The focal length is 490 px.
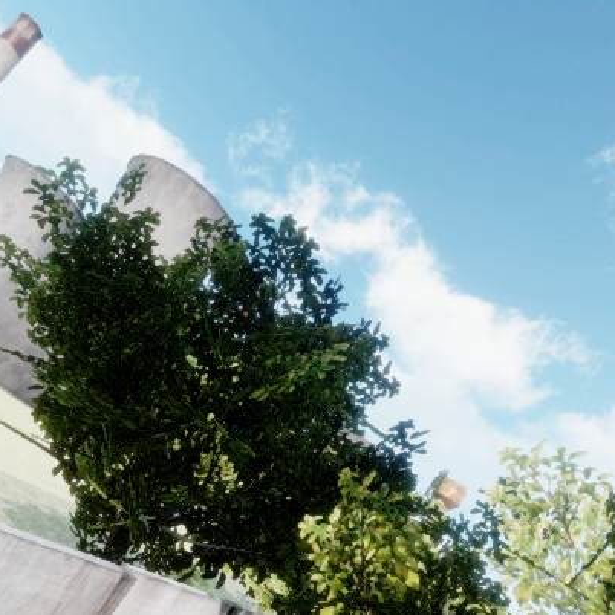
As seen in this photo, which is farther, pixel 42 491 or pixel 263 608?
pixel 42 491

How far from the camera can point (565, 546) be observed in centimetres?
601

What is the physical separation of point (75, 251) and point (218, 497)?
4.94 m

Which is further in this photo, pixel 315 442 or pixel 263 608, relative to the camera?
pixel 263 608

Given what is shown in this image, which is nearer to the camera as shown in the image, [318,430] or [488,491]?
[488,491]

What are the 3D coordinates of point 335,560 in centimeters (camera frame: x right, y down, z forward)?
(31, 286, 525)

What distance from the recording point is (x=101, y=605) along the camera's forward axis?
514 cm

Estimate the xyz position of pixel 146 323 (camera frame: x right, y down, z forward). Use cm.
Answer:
(-295, 32, 857)

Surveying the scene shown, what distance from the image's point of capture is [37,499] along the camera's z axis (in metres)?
20.6

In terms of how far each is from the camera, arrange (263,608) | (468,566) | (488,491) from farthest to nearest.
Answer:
(263,608) → (468,566) → (488,491)

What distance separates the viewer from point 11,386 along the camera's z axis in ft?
194

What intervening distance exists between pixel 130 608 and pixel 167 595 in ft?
2.04

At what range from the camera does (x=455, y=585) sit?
7.48 metres

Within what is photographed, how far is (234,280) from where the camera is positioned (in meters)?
7.14

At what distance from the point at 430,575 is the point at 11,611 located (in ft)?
20.0

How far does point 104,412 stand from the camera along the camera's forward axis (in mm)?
6963

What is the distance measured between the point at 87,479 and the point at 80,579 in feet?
11.3

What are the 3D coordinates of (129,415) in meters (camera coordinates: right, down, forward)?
(-2.89, 1.75, 7.39)

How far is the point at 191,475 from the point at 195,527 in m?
1.40

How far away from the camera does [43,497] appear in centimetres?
2162

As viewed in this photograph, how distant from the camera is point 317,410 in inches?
420

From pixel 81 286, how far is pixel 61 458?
162 inches

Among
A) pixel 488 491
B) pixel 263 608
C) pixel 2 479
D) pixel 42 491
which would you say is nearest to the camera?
pixel 488 491
